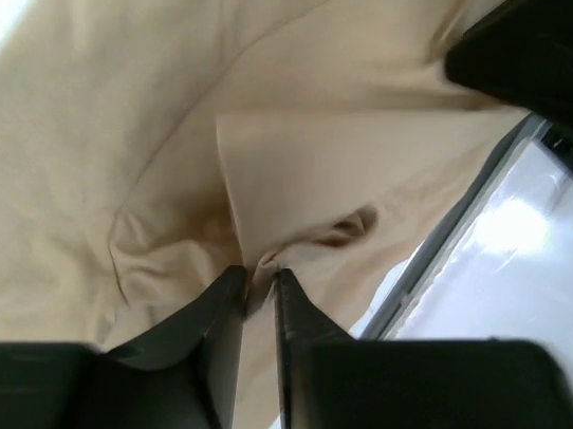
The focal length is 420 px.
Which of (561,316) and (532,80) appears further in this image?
(561,316)

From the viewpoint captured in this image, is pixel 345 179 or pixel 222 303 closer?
pixel 222 303

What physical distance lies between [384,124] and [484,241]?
15.9 cm

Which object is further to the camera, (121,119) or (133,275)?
(133,275)

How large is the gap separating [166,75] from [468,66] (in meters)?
0.105

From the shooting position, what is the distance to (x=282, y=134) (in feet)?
0.548

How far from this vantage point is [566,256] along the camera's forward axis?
0.352 m

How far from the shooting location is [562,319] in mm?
404

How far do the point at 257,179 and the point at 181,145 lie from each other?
0.034 m

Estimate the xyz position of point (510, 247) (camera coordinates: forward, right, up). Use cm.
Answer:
(31.1, 16.6, -2.5)

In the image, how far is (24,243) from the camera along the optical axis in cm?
15.9

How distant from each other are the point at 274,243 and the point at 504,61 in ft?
0.338

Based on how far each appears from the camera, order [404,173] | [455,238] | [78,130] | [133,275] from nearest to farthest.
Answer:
[78,130] < [133,275] < [404,173] < [455,238]

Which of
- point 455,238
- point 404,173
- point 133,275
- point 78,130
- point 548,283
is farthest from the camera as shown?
point 548,283

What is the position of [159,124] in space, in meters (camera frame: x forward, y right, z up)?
(0.162, -0.050, 0.035)

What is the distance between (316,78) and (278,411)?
22.3 cm

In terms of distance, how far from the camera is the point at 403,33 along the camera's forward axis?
0.173 m

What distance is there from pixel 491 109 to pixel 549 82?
0.079 metres

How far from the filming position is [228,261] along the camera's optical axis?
7.59 inches

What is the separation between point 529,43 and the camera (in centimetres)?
11.9

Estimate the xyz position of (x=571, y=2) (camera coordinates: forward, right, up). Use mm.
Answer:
(104, 69, 51)

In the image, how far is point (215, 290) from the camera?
0.130m

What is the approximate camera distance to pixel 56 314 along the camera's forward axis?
177 mm
